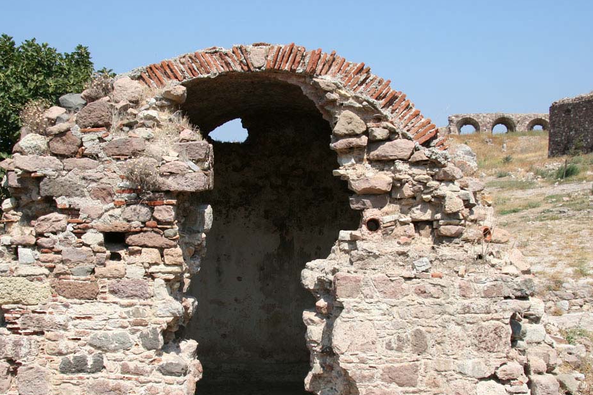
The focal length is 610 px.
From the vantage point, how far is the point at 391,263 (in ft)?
18.1

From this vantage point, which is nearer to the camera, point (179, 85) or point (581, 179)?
point (179, 85)

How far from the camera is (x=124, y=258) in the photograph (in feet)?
17.8

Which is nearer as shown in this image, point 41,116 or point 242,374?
point 41,116

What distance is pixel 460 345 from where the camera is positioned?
5422 mm

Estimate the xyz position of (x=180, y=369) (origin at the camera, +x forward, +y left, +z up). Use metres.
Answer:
(5.34, 1.03, -1.53)

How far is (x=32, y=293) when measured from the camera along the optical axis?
5.29 metres

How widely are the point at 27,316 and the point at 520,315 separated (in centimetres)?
448

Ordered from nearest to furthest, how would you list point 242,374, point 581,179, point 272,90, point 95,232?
point 95,232 < point 272,90 < point 242,374 < point 581,179

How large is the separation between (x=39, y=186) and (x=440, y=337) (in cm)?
385

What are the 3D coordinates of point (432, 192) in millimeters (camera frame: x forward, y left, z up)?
(5607, -1254, 50)

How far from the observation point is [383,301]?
547 cm

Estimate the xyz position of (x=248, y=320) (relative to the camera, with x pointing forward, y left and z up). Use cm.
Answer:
(957, 76, -195)

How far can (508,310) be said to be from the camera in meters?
5.45

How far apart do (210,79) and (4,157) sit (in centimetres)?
426

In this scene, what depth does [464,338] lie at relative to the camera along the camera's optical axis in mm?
5427

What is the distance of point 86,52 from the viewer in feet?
31.7

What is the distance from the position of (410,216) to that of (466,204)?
20.7 inches

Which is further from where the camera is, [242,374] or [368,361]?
[242,374]

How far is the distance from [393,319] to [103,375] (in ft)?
8.58

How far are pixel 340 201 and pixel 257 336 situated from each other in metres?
2.51

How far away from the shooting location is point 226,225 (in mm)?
9605

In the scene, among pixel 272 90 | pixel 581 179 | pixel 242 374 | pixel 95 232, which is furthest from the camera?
pixel 581 179
